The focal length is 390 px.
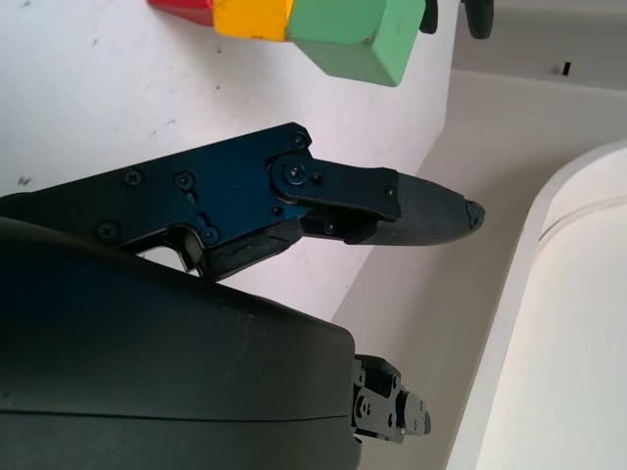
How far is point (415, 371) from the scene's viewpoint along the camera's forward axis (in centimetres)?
71.4

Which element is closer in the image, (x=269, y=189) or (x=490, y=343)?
(x=269, y=189)

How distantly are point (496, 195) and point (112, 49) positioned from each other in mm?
870

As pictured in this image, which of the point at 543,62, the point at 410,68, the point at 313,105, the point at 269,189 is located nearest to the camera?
the point at 269,189

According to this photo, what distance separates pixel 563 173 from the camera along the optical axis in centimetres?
84.5

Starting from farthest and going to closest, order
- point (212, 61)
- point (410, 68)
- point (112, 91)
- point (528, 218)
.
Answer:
point (528, 218) > point (410, 68) > point (212, 61) > point (112, 91)

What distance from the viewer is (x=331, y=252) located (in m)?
0.616

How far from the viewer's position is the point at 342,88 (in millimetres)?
458

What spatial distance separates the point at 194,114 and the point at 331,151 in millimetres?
237

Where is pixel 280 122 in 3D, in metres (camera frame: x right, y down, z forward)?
(-0.040, -0.111, 0.376)

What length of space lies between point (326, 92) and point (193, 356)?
41.2 cm

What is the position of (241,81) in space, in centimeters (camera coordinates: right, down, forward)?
(-6.5, -12.5, 31.0)

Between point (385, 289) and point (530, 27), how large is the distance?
1.087 metres

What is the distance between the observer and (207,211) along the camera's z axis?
3.28 inches

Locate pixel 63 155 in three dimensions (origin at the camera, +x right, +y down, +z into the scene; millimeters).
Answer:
(-142, -45, 210)

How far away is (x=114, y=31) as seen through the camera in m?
0.211

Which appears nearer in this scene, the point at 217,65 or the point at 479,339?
the point at 217,65

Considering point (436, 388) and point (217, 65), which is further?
point (436, 388)

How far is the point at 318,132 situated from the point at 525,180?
0.686 metres

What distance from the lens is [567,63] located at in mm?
1206

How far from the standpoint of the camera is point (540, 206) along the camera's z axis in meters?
0.789

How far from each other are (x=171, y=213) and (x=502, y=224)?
89.9 centimetres

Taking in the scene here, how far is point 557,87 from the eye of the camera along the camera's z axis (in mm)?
1074
